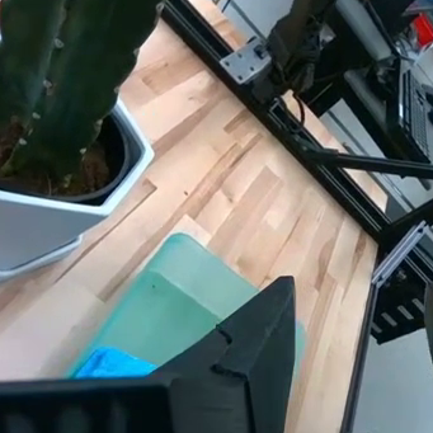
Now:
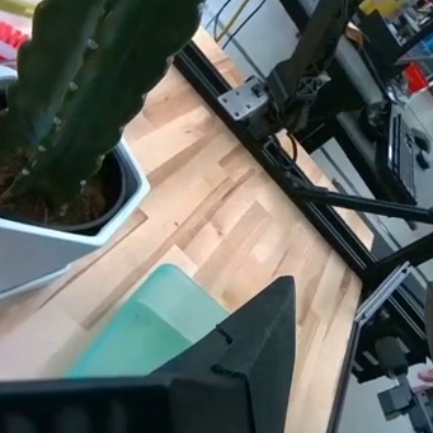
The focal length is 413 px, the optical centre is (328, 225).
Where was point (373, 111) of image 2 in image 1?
[382, 67]
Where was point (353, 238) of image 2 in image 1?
[366, 200]
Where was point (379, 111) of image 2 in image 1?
[387, 67]
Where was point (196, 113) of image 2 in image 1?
[198, 79]
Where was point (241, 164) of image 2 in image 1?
[248, 130]
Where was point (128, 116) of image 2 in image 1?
[121, 76]
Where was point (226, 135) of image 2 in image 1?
[230, 100]
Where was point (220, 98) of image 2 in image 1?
[222, 61]
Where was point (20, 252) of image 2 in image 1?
[27, 225]
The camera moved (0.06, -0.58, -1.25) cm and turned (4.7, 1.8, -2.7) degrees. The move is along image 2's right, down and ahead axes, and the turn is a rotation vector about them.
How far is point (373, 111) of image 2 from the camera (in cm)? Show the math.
Match in image 1: (382, 67)
Lens distortion: small
Corrected for the turn = (382, 67) rotated by (-4.7, -1.8, 2.7) degrees = (374, 108)
Parallax in y = 108 - 111 = -3 px, too small to triangulate
Estimated depth ≈ 108.0 cm
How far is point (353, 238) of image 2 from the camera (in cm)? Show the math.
Match in image 1: (366, 200)
Lens distortion: small
Corrected for the turn = (366, 200) rotated by (-4.7, -1.8, 2.7) degrees = (353, 235)
Parallax in y = 235 - 238 = -3 px, too small to triangulate
Estimated depth ≈ 82.9 cm
